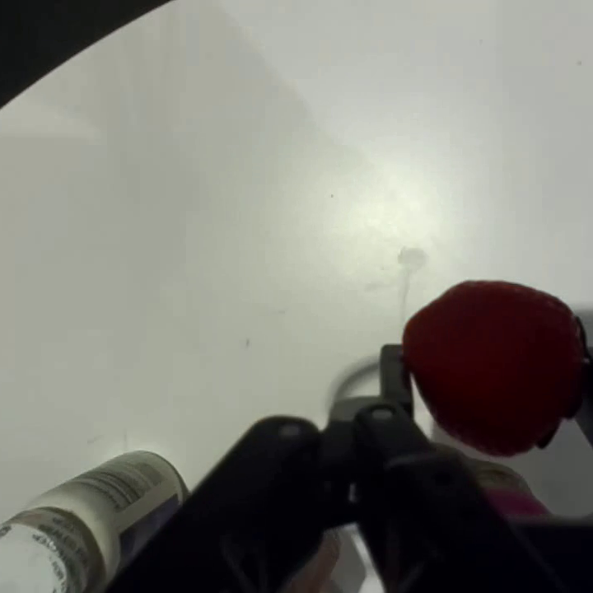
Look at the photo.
Q: Can you estimate how wide the round red toy actually is, in inches? Number only.
A: 1.7
Q: In three-dimensional space, how far apart are the bottle at pixel (113, 503) and the round red toy at pixel (491, 363), in inches? Number only.
A: 7.4
Q: checking depth order, the round red toy or the bottle nearer the camera?
A: round red toy
